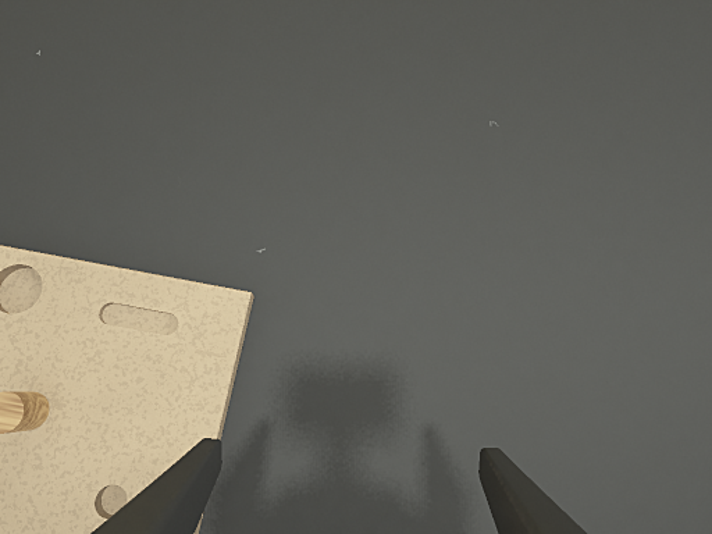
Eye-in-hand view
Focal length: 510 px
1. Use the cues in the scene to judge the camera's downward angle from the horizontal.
75 degrees
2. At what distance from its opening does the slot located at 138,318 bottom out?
3 mm
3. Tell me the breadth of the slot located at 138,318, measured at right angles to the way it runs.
9 mm
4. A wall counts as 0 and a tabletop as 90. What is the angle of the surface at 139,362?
90 degrees
